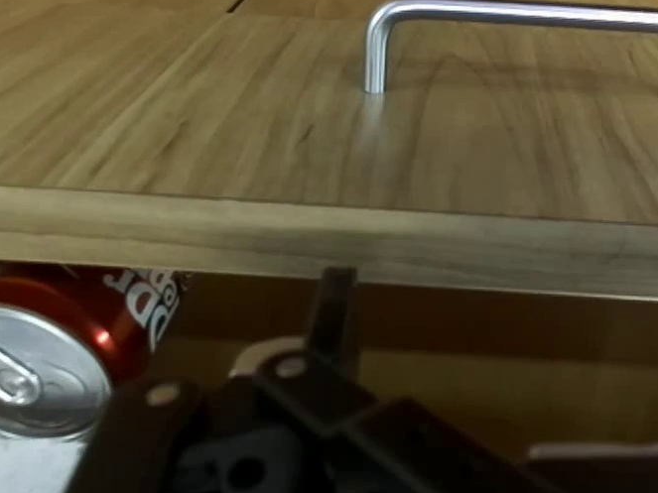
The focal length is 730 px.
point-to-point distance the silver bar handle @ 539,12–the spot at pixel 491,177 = 2.3 inches
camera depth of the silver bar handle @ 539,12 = 7.9 inches
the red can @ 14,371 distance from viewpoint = 8.0 inches
